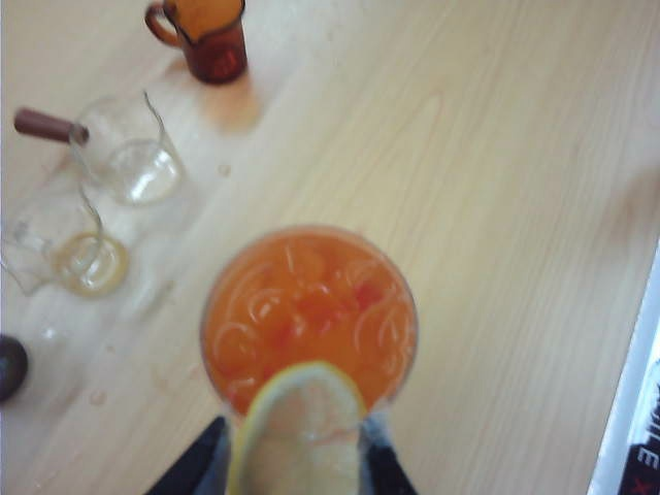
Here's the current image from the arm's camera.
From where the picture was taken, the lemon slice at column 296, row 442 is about 0.12 m away.
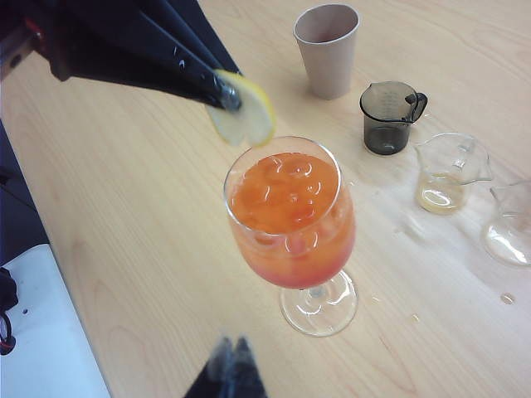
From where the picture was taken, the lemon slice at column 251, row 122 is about 0.18 m away.
